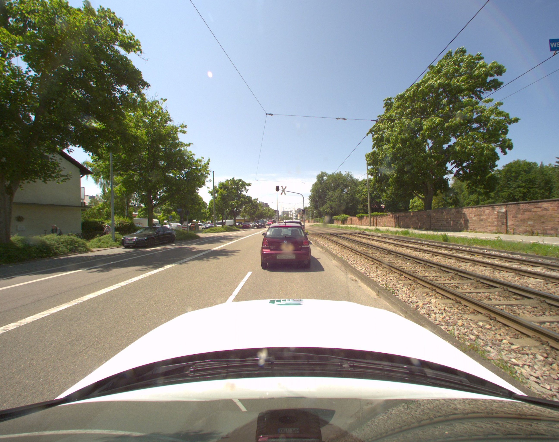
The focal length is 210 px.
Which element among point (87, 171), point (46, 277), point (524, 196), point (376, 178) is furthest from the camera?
point (524, 196)

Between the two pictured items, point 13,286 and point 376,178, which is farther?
point 376,178

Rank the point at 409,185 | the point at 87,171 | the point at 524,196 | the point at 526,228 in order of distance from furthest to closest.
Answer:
the point at 524,196 > the point at 409,185 > the point at 87,171 > the point at 526,228

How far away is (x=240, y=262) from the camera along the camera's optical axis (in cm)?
775

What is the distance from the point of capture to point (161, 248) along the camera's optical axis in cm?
1400

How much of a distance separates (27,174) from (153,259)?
24.7 feet

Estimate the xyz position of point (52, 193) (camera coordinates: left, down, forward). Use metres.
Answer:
(19.16, -2.18, 17.36)

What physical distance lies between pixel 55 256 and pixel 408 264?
16373 millimetres

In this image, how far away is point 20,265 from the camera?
8695 mm

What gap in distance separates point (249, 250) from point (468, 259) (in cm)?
914

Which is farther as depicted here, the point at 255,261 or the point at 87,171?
the point at 87,171

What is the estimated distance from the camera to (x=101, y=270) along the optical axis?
6.98m

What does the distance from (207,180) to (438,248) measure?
21.1 m

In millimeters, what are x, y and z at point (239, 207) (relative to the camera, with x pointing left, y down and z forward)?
(10472, -2988, 49812)

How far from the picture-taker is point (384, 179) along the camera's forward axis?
26.1 metres

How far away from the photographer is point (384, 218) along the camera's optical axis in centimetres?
3153

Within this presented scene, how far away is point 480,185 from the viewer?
795 inches

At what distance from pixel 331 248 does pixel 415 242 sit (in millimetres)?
5706

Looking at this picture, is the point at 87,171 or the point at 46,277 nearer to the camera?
the point at 46,277

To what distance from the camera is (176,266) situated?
7133 mm

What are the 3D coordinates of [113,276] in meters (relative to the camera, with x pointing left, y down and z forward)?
(4.91, 1.62, 6.05)

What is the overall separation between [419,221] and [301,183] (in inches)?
537

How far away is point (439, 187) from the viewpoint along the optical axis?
23.0m
